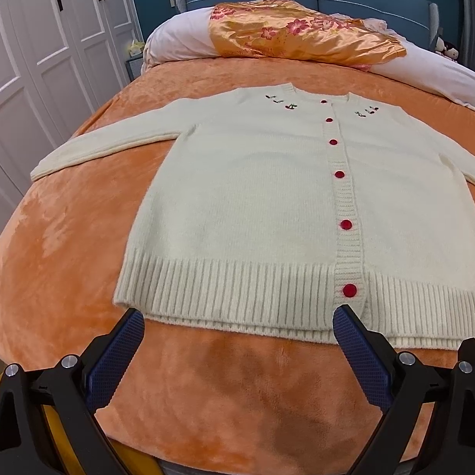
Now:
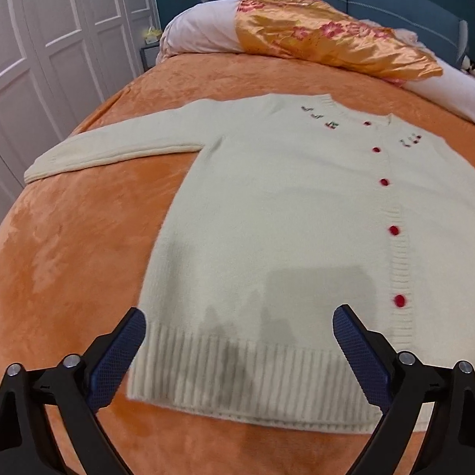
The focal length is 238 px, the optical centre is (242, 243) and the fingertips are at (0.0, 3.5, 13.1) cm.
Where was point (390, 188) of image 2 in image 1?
[338, 146]
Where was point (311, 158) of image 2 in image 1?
[269, 131]
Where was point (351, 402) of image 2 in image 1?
[307, 308]
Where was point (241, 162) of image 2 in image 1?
[210, 141]
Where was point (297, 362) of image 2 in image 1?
[253, 274]
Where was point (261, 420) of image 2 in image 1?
[225, 325]
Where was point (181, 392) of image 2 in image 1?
[157, 301]
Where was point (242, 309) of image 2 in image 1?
[210, 239]
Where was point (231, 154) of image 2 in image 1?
[203, 136]
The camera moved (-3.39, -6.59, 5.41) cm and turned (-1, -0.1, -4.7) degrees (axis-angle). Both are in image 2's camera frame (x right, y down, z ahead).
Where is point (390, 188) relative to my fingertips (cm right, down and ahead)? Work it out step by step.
Match in image 1: (338, 146)
Lens distortion: too large to triangulate
Depth by eye: about 25.4 cm
Right of the camera: about 18.8 cm
Down from the camera: about -7.0 cm
Offset = (right, down, depth) - fingertips = (18.8, -7.0, 25.4) - (0.0, 3.5, 13.1) = (18.8, -10.5, 12.3) cm
Between the fingers? no
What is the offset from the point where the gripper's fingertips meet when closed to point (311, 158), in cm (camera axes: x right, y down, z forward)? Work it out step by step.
Match in image 1: (269, 131)
Lens distortion: too large to triangulate
Depth by eye: about 29.0 cm
Right of the camera: about 9.1 cm
Down from the camera: about -11.2 cm
Offset = (right, down, depth) - fingertips = (9.1, -11.2, 29.0) - (0.0, 3.5, 13.1) = (9.1, -14.7, 15.9) cm
Between the fingers? no
